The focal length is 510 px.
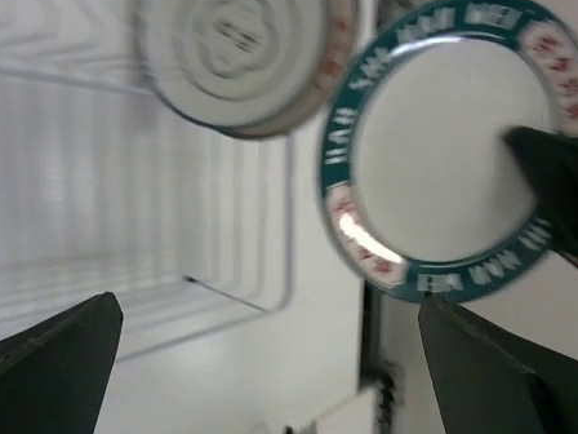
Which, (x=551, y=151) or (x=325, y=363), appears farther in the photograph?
(x=325, y=363)

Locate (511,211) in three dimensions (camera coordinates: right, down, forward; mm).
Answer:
(138, -3, 312)

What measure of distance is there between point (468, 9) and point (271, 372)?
0.529 meters

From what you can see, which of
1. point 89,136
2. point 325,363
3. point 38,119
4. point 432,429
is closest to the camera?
point 38,119

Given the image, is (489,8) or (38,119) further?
(38,119)

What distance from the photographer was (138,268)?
1.632 feet

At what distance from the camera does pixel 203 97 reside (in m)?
0.476

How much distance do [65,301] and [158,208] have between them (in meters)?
0.130

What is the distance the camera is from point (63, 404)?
10.9cm

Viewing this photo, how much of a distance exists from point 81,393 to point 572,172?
289mm

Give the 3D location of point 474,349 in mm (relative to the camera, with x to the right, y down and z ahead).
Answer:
(39, 28, 104)

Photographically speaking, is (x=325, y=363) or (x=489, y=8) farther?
(x=325, y=363)

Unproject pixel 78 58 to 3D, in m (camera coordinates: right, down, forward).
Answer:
(-0.181, -0.135, 0.438)

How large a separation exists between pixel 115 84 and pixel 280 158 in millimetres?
259

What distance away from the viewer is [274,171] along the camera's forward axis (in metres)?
0.667

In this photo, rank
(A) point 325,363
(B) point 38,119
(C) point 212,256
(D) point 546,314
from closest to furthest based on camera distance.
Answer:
1. (B) point 38,119
2. (C) point 212,256
3. (A) point 325,363
4. (D) point 546,314

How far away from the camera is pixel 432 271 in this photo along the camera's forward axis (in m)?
0.311

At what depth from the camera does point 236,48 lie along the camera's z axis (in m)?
0.473

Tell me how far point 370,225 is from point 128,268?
276 millimetres

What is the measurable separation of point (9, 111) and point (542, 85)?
0.378 m

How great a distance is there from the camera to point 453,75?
0.297m

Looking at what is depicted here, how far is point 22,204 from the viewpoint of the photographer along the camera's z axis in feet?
1.324

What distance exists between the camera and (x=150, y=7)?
0.489 meters
